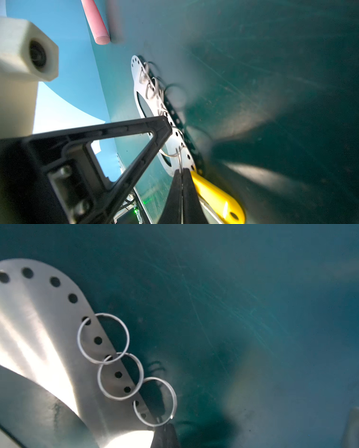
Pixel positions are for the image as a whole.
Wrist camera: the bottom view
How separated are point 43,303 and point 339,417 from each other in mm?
288

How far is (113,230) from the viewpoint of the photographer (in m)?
0.068

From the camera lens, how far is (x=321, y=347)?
0.484 ft

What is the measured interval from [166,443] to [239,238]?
0.108 m

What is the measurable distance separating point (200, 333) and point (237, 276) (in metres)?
0.038

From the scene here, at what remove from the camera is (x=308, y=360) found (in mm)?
146

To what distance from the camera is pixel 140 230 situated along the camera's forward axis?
72 mm

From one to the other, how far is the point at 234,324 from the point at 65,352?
9.8cm

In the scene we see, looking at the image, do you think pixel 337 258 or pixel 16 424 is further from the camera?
pixel 337 258

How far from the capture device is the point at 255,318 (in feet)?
0.368

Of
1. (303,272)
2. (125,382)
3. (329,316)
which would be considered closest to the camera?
(125,382)

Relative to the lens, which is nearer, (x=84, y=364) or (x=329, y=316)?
(x=84, y=364)

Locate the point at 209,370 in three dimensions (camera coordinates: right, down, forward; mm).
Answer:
(19, 22, 109)

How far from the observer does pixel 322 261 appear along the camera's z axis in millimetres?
121

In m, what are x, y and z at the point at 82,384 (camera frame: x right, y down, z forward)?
(-0.051, 0.024, 0.078)

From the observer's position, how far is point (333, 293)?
0.442ft

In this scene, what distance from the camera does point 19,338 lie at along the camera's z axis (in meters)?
0.063
